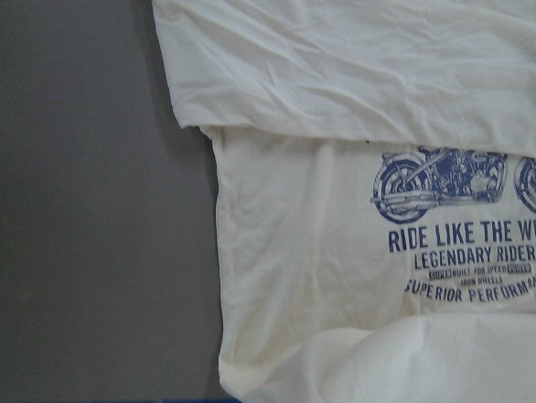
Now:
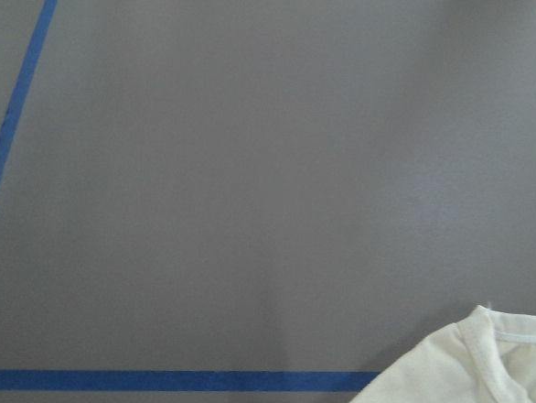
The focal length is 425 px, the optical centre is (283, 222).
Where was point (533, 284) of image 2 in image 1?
out of view
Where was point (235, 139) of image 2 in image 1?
out of view
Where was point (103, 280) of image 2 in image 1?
out of view
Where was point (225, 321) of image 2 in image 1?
out of view
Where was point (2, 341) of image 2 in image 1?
out of view
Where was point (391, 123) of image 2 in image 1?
out of view
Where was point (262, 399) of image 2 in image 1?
out of view
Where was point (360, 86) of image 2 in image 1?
out of view
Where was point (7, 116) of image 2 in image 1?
out of view
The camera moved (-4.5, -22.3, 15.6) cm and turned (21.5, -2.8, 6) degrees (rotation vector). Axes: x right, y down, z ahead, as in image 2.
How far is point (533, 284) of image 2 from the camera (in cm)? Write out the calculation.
Same point in image 1: out of view, so can't triangulate
Estimated depth ≈ 28.3 cm
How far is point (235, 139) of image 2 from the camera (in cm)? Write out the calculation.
Same point in image 1: out of view, so can't triangulate
Estimated depth ≈ 30.7 cm
